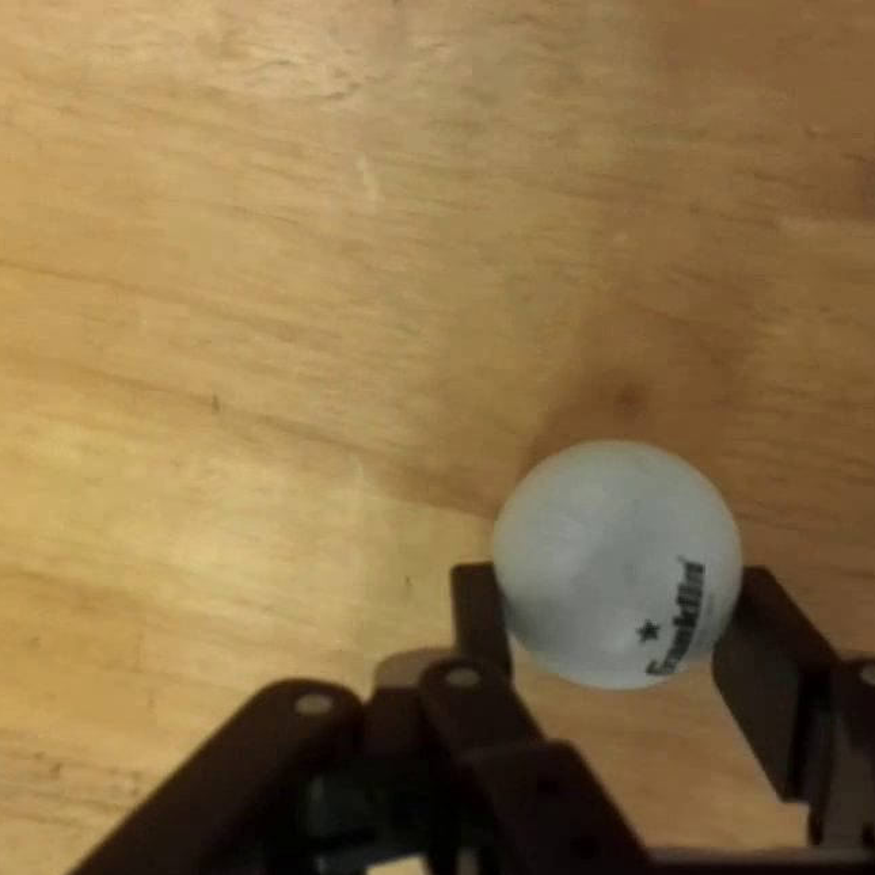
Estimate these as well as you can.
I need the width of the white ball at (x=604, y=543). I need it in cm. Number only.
4.0

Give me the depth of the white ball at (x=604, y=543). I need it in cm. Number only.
15.7

